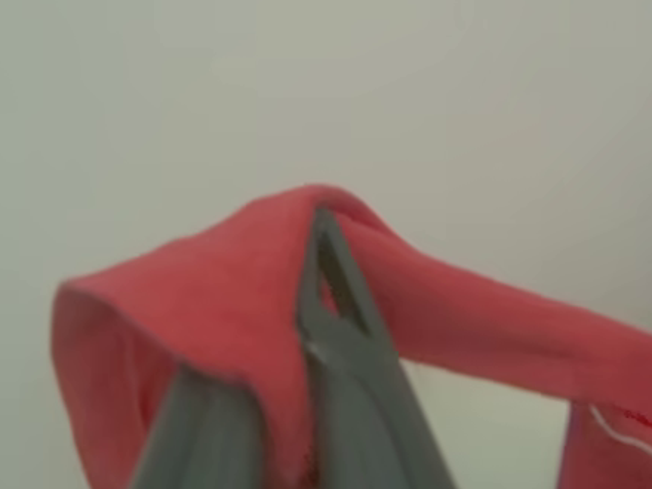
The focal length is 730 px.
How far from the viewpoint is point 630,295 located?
1.219 ft

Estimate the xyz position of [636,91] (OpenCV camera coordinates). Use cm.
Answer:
(16.1, -8.0, 38.3)

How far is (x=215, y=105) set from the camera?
26.2cm

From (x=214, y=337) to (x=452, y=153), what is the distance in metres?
0.245

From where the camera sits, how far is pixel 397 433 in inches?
2.90

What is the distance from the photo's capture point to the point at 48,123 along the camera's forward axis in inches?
9.33

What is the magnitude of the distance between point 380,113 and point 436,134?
0.028 metres

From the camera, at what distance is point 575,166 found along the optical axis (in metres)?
0.346

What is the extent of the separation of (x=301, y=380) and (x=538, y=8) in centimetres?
28.3

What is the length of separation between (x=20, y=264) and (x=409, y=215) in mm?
155

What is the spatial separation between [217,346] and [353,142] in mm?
219

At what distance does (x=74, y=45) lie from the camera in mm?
235

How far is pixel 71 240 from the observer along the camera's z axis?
24.8 cm

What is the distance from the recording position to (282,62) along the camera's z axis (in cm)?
27.0

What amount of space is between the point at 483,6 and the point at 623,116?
0.372 ft

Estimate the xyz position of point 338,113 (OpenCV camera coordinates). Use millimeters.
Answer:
(5, -52, 284)

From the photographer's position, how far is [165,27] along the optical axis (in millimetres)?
248

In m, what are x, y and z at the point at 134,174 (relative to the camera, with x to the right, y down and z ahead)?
(-0.068, -0.025, 0.253)
